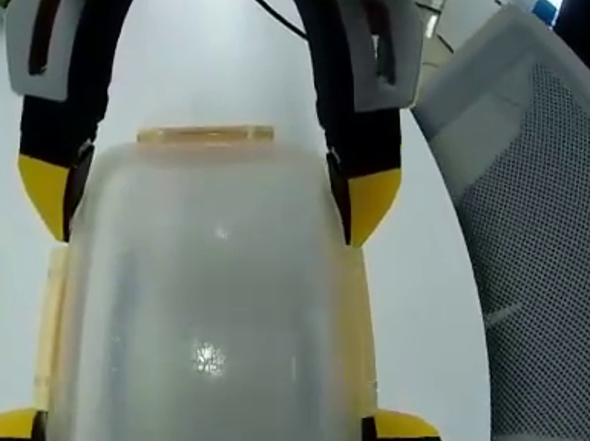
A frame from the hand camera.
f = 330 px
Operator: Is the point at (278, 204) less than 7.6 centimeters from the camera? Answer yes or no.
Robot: no
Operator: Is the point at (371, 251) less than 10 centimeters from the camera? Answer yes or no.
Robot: no
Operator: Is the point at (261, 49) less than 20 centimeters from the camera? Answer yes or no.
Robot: no
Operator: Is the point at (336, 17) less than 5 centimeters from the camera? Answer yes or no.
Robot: no
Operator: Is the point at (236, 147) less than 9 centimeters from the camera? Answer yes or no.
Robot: no
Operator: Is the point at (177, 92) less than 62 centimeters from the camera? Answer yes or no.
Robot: yes
